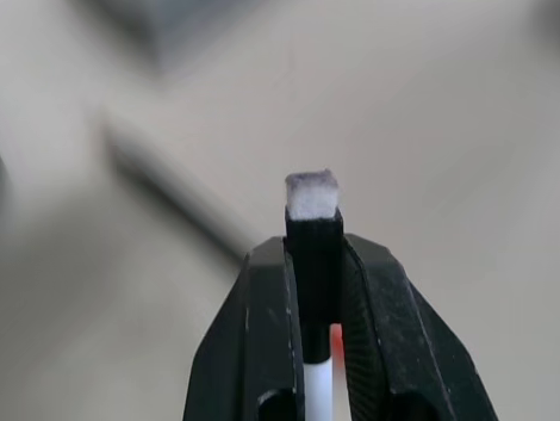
**Question:** Is the spot at (431, 356) more than 10 cm from where the picture was taken?
**Answer:** no

**Question:** Compare the depth of the spot at (288, 296) and the spot at (162, 168). Which is farther?
**Answer:** spot at (162, 168)

**Question:** Which is the more faraway one, the spot at (299, 215) or the spot at (199, 413)?
**Answer:** spot at (299, 215)

**Question:** Estimate the distance that separates the spot at (461, 375) and the spot at (199, 413). [cm] Digits only.
**Answer:** 3.5

**Question:** Which object lies further away from the lens, the spot at (461, 375) or the spot at (144, 39)?
**Answer:** spot at (144, 39)

**Question:** what is distance between the spot at (431, 356) and the spot at (162, 168)
[cm] Digits only.
**Answer:** 13.6

